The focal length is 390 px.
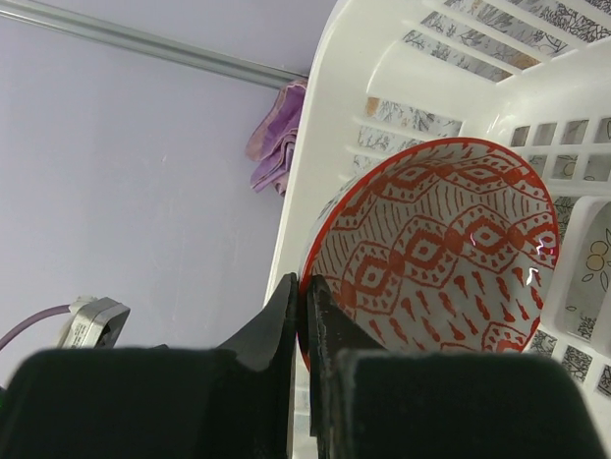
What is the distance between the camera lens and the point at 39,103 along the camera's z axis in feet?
2.136

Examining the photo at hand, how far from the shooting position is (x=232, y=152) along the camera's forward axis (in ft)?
2.446

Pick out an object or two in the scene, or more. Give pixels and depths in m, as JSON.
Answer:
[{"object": "dish rack", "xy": [381, 54], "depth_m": 0.233}, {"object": "red bowl", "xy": [440, 251], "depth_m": 0.176}]

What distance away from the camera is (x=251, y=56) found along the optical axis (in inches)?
27.95

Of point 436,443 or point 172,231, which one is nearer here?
point 436,443

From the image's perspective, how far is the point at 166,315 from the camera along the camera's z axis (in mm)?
743

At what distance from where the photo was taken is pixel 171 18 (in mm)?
633

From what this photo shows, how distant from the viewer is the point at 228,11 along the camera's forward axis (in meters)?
0.596

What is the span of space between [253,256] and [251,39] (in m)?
0.396

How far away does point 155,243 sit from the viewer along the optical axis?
72.5cm

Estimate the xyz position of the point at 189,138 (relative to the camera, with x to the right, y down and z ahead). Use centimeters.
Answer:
(-21.8, -17.1, 72.2)

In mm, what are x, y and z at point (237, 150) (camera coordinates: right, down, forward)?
(-132, -152, 748)

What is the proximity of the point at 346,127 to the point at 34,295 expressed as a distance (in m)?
0.690

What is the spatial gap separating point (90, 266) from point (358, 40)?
0.659m

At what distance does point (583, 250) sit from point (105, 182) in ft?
2.341

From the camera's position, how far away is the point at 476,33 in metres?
0.210

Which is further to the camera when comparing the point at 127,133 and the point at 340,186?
the point at 127,133

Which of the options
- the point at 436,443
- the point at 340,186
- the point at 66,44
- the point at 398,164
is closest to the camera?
the point at 436,443
